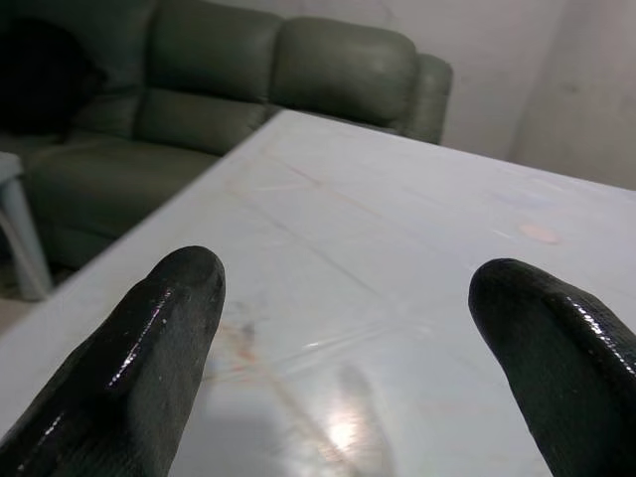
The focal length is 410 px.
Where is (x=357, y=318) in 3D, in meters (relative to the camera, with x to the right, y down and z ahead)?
(0.025, 0.055, 0.274)

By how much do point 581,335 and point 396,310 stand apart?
226 millimetres

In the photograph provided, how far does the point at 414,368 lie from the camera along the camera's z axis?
0.243 meters

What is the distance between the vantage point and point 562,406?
7.0 cm

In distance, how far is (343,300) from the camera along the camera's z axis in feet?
0.951

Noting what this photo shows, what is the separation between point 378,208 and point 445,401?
10.43 inches

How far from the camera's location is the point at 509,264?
9.3 centimetres

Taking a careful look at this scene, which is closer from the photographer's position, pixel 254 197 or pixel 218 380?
pixel 218 380

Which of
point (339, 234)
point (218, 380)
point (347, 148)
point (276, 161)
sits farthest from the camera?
point (347, 148)

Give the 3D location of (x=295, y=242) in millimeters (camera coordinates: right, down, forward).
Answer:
(-22, 4, 351)

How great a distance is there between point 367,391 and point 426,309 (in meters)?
0.098

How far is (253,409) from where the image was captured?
20.0 cm

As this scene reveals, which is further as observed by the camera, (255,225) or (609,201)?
(609,201)

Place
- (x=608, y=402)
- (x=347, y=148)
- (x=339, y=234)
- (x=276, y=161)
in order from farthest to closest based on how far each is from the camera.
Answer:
(x=347, y=148) > (x=276, y=161) > (x=339, y=234) > (x=608, y=402)

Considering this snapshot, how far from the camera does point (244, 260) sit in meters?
0.312

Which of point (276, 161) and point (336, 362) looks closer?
point (336, 362)

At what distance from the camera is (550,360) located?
0.073m

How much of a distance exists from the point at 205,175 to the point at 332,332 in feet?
0.881

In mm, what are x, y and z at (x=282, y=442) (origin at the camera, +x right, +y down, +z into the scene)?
(-18, 97, 188)

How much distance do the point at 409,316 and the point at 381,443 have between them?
0.351 feet

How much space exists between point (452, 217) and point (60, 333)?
40.1cm

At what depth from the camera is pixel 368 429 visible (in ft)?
0.661

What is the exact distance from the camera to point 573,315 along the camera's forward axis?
0.070 meters
